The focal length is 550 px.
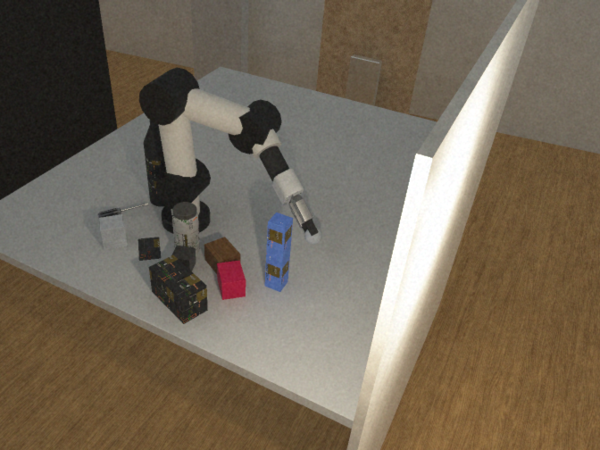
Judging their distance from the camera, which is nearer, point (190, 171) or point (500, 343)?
point (190, 171)

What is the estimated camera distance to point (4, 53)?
2.264 meters

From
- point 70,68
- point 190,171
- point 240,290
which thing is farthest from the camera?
point 70,68

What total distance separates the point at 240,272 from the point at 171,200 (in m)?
0.280

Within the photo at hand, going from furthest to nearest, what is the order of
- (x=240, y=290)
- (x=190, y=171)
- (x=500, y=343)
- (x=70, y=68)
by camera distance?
1. (x=70, y=68)
2. (x=500, y=343)
3. (x=190, y=171)
4. (x=240, y=290)

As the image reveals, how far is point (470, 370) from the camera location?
2.246 meters

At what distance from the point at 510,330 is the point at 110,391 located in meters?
1.672

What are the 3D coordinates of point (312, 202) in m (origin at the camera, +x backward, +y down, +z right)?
(-1.597, -0.066, 0.036)

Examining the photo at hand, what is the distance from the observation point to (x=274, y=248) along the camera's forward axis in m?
1.227

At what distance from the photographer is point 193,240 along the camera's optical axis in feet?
4.391

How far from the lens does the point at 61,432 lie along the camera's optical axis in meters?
1.877

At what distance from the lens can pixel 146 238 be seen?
1413 mm

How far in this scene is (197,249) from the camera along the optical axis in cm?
137.0

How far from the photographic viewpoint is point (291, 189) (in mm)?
1302

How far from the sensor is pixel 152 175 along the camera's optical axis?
1467 millimetres

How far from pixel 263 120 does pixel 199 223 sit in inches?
12.62

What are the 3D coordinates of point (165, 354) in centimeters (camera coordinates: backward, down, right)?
(-218.0, 51.7, -53.9)

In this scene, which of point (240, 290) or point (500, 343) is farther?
point (500, 343)

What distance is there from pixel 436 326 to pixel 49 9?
2210mm

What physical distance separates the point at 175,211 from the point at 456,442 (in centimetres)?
135.7

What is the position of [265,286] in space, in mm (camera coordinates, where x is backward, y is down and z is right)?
(-1309, 146, -82)

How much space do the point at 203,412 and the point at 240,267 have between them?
3.098ft
